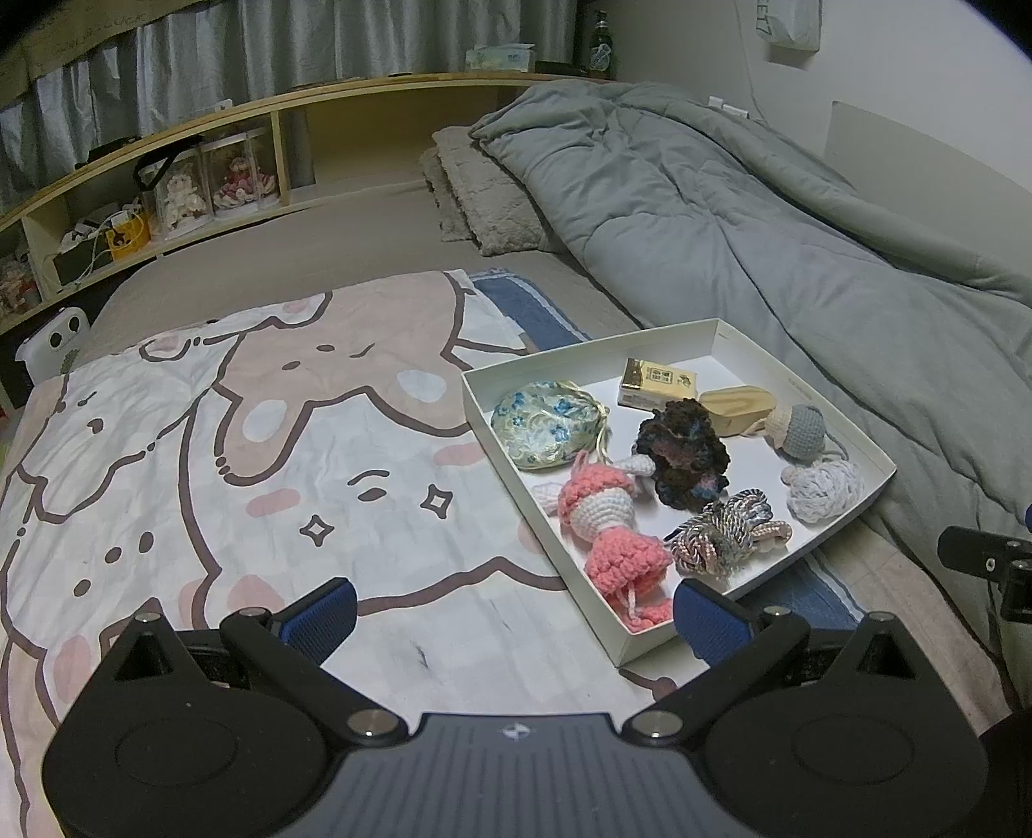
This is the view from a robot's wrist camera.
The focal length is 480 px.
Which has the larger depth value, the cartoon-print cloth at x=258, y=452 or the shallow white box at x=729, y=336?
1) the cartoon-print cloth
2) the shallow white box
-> 2)
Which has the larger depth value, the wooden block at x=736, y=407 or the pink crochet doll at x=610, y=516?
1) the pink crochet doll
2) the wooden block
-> 2)
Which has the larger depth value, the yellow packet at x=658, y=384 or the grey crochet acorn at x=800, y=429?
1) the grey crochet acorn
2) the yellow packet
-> 2)
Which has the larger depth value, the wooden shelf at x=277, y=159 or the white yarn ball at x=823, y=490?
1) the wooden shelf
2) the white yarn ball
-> 1)
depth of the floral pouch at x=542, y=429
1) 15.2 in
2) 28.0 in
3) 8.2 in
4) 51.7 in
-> 1)
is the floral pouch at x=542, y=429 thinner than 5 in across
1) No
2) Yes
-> 2)
